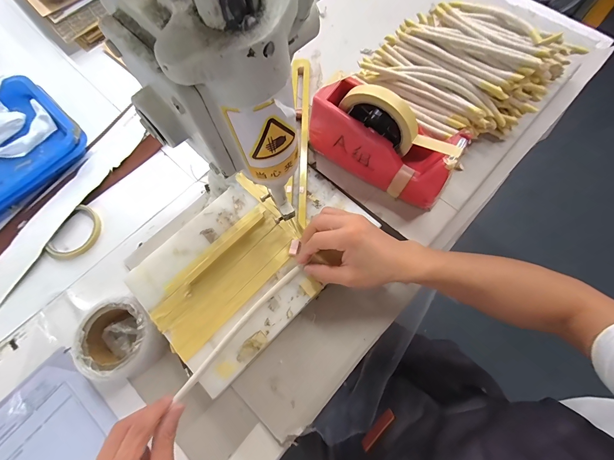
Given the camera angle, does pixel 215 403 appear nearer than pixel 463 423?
No

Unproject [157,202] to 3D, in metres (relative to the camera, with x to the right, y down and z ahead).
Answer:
(-0.257, -0.047, 0.489)

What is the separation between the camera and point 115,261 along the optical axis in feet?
1.466

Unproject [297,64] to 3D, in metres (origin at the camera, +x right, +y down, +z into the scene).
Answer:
(-0.017, -0.279, 0.482)

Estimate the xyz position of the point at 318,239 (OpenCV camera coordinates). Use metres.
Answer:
(0.014, 0.012, 0.342)

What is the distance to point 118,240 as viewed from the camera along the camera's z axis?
18.23 inches

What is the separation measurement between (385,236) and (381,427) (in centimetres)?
30.8

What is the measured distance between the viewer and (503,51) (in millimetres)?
377

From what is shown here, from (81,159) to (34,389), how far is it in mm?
364

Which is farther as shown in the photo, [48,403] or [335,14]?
[335,14]

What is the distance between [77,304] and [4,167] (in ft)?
0.931

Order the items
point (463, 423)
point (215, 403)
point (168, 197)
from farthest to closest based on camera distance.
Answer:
point (168, 197) > point (215, 403) > point (463, 423)

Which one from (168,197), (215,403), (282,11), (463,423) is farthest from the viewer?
(168,197)

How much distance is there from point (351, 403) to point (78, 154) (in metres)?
0.632

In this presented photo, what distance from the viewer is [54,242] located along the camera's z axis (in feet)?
1.494

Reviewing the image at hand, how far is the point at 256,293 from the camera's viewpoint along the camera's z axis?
373 millimetres

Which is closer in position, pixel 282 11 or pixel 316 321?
pixel 282 11

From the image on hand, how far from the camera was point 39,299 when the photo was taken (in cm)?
42.1

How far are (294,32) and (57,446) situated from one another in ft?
1.803

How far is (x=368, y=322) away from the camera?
1.344 ft

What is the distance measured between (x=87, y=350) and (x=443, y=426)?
446mm

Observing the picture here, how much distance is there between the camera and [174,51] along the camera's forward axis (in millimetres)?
142

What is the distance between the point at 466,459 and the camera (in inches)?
10.67
